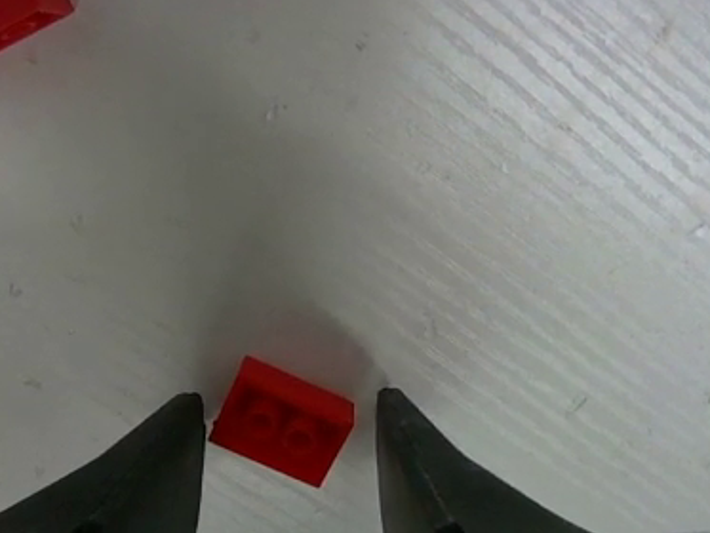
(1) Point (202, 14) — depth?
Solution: ~0.129 m
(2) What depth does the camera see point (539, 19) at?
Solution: ~0.130 m
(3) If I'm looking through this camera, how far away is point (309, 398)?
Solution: ~0.145 m
